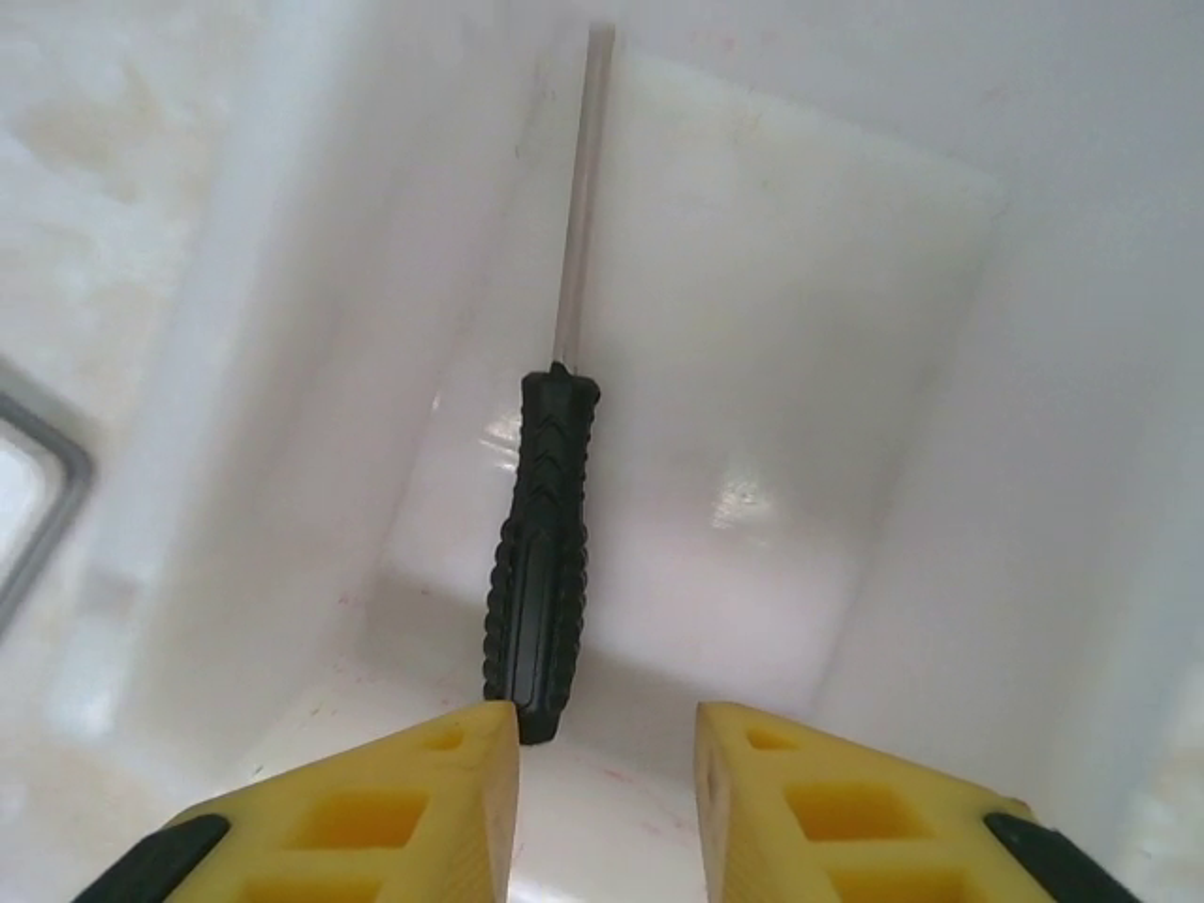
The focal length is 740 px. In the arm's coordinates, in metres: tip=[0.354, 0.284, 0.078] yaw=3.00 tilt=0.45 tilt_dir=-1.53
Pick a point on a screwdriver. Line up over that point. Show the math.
Screwdriver: pixel (542, 555)
Going straight down, the gripper lands at: (630, 618)
Gap right in the picture ~ -0.016 m
Gap up in the picture ~ 0.015 m
Picture right, in the arm's axes = (cos(yaw), sin(yaw)) = (cos(3.00), sin(3.00)) = (-0.990, 0.141)
Picture up, in the arm's axes = (-sin(yaw), cos(yaw)) = (-0.141, -0.990)
Move = gap right * picture right + gap up * picture up = -0.016 * (-0.990, 0.141) + 0.015 * (-0.141, -0.990) = (0.014, -0.017) m
New position = tip + move = (0.354, 0.284) + (0.014, -0.017) = (0.368, 0.267) m
Length of the move = sqrt(0.014**2 + (-0.017)**2) = 0.022 m
Lined up to begin with (within 0.02 m)? 0.022 >= 0.02, so no
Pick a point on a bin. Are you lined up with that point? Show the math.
Bin: pixel (1054, 490)
Going straight down, the gripper lands at: (630, 618)
Gap right in the picture ~ 0.089 m
Gap up in the picture ~ 0.028 m
Picture right, in the arm's axes = (cos(yaw), sin(yaw)) = (cos(3.00), sin(3.00)) = (-0.990, 0.141)
Picture up, in the arm's axes = (-sin(yaw), cos(yaw)) = (-0.141, -0.990)
Move = gap right * picture right + gap up * picture up = 0.089 * (-0.990, 0.141) + 0.028 * (-0.141, -0.990) = (-0.092, -0.015) m
New position = tip + move = (0.354, 0.284) + (-0.092, -0.015) = (0.262, 0.269) m
Length of the move = sqrt((-0.092)**2 + (-0.015)**2) = 0.093 m
Lined up (within 0.02 m)? 0.093 >= 0.02, so no
